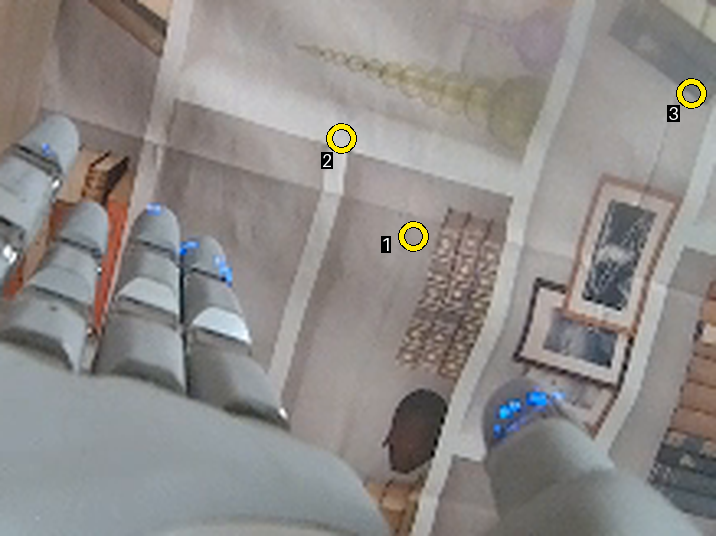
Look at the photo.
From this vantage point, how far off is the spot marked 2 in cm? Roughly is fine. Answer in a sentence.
Measured from the camera, the spot marked 2 is 60 cm away.
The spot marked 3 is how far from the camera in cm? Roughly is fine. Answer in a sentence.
The image puts the spot marked 3 at a depth of 66 cm.
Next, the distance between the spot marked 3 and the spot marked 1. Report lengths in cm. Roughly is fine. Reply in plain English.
Straight-line distance, the spot marked 3 to the spot marked 1: 25 cm.
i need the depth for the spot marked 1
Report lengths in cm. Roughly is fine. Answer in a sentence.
Looking through the camera, the spot marked 1 is about 64 cm away.
